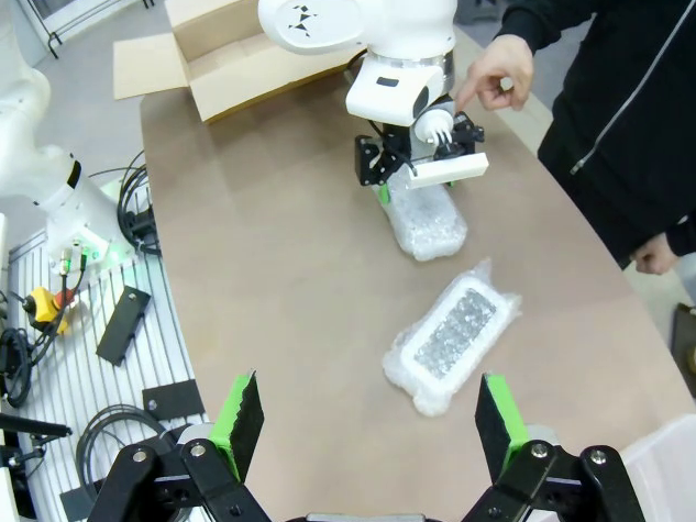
distance from camera to the surface at x=563, y=230?
Answer: around 0.523 m
What is the depth value of the surface at x=56, y=34?
Answer: around 2.691 m
The surface at x=563, y=230 and the surface at x=229, y=251: distance?
Answer: around 0.486 m
Tell me how far it is between the surface at x=163, y=204 and the surface at x=368, y=477.
Answer: around 0.509 m
Distance between the surface at x=18, y=237 and the surface at x=56, y=34 please
Answer: around 2.574 m
Along the camera's viewing axis, how much farther is the surface at x=18, y=237 than the surface at x=229, y=251?
Answer: around 1.116 m
Give the depth of the surface at x=368, y=477 relative to the camera.
Answer: around 0.404 m
The surface at x=163, y=204 is how far from the camera?
Answer: around 0.600 m
